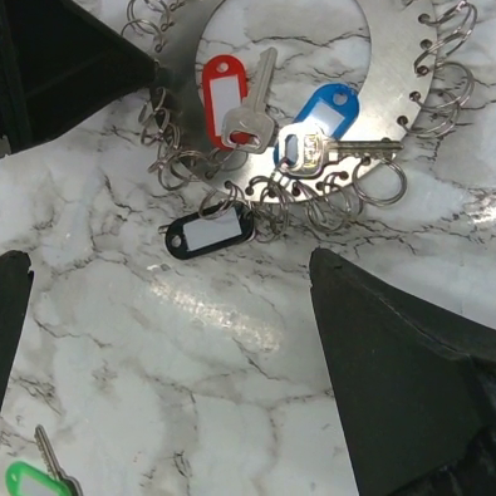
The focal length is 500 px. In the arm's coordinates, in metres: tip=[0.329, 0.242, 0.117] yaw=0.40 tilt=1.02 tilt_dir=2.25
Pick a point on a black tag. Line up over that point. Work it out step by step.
Black tag: pixel (209, 231)
Where the gripper would land: (260, 254)
Gap right in the picture: about -0.026 m
Gap up in the picture: about 0.011 m
Picture right, in the arm's axes = (cos(yaw), sin(yaw)) = (cos(0.40), sin(0.40)) = (0.921, 0.389)
Picture up, in the arm's axes = (-sin(yaw), cos(yaw)) = (-0.389, 0.921)
Move = gap right * picture right + gap up * picture up = -0.026 * (0.921, 0.389) + 0.011 * (-0.389, 0.921) = (-0.028, 0.000) m
Target = tip + move = (0.329, 0.242) + (-0.028, 0.000) = (0.301, 0.242) m
Distance to move = sqrt((-0.028)^2 + 0.000^2) = 0.028 m
Lined up already (within 0.02 m)? 0.028 >= 0.02, so no
